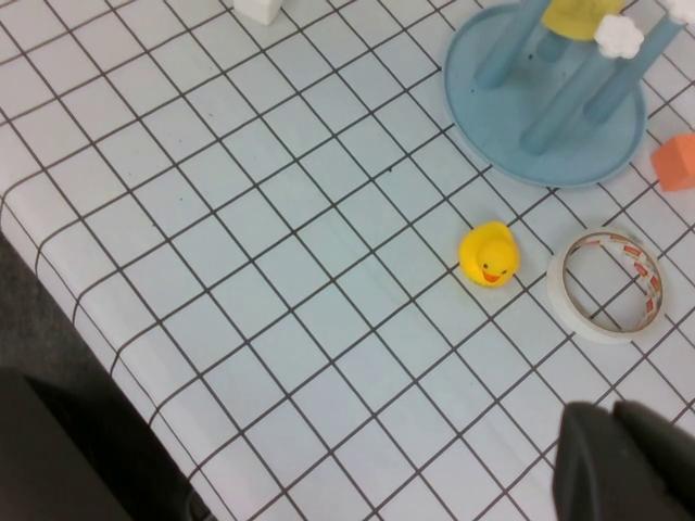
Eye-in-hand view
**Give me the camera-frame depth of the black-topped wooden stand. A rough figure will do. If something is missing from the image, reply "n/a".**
n/a

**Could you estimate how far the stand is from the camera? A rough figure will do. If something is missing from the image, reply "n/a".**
55 cm

